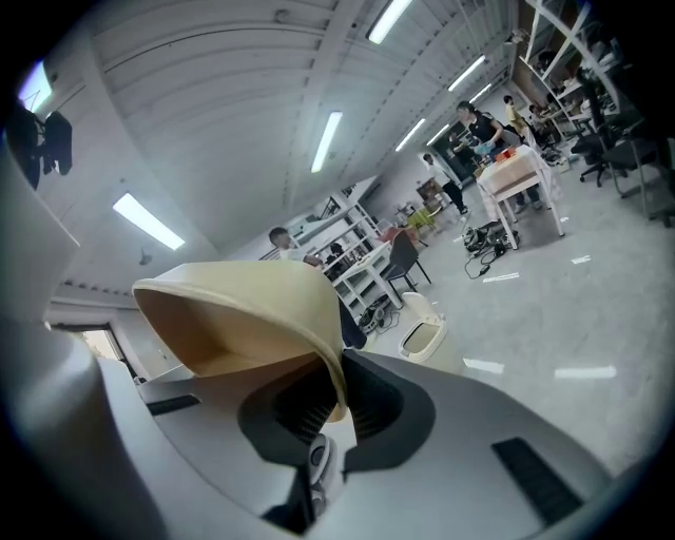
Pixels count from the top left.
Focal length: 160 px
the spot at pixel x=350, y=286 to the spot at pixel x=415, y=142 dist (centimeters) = 480
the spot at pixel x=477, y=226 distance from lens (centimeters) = 209
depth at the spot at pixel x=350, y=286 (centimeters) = 257
